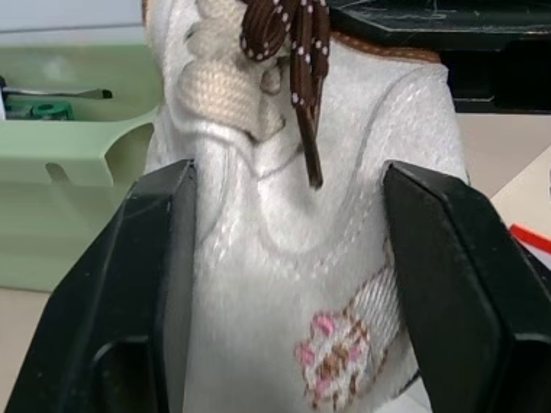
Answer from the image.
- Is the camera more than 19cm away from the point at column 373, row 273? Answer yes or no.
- No.
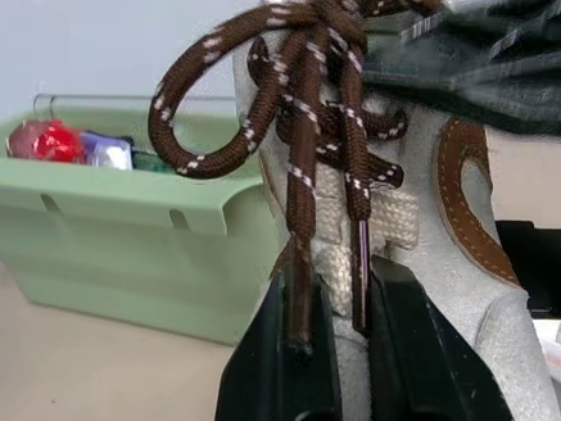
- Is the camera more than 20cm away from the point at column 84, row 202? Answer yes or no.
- Yes.
